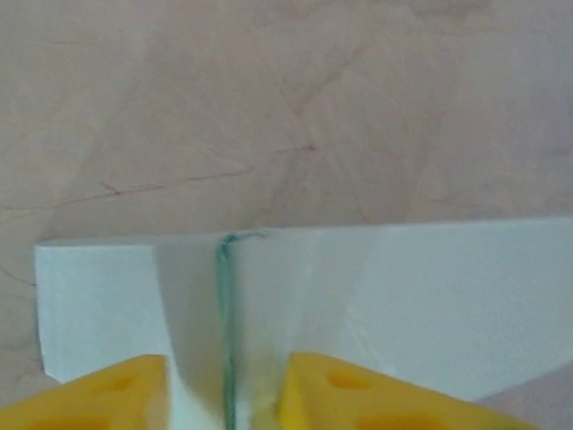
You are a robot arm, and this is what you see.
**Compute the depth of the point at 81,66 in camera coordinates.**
17.4 centimeters from the camera.

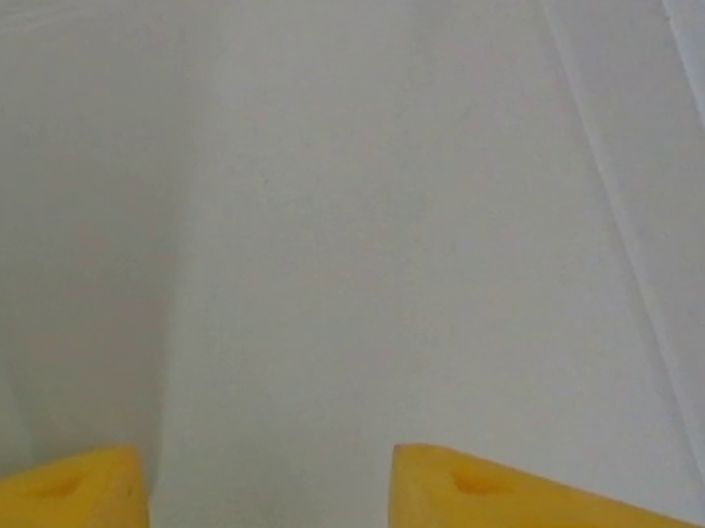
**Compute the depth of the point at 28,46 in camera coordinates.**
9.1 centimeters from the camera.

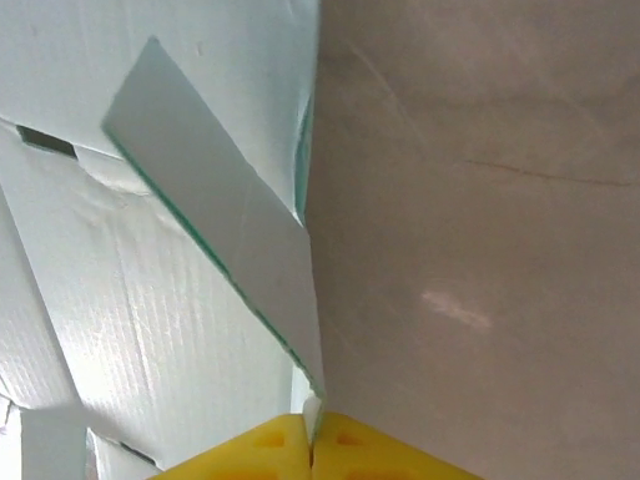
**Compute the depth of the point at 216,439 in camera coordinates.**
17.4 centimeters from the camera.

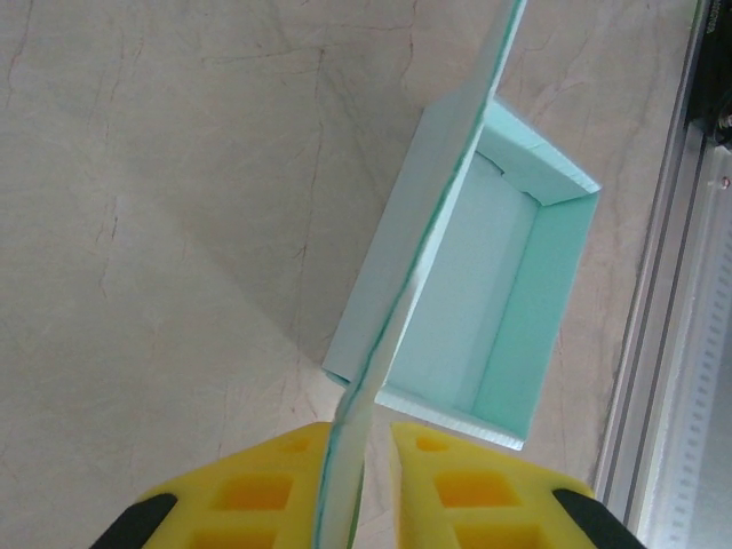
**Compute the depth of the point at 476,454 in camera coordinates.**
7.4 centimeters from the camera.

